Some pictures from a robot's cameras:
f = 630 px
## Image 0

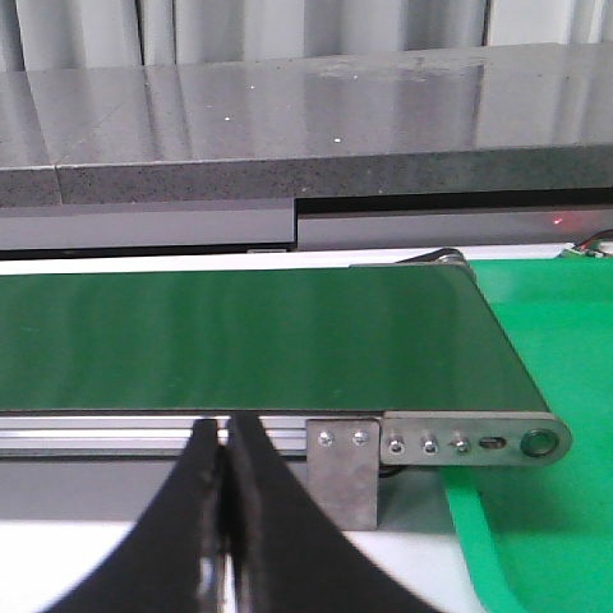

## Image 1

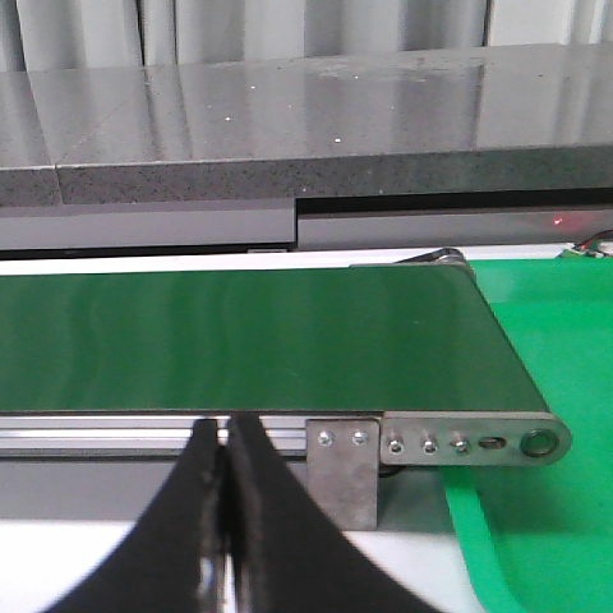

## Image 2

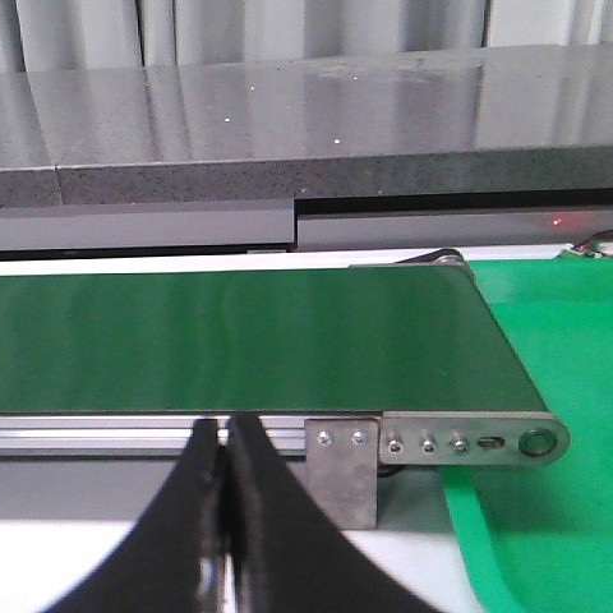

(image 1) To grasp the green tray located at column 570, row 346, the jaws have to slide right.
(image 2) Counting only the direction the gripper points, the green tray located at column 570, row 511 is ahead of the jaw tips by 16.0 cm.
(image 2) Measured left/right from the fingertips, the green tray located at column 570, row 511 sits 16.9 cm right.
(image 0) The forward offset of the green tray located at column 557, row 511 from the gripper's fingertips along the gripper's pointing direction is 16.0 cm.
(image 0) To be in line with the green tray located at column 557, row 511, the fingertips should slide 16.3 cm right.
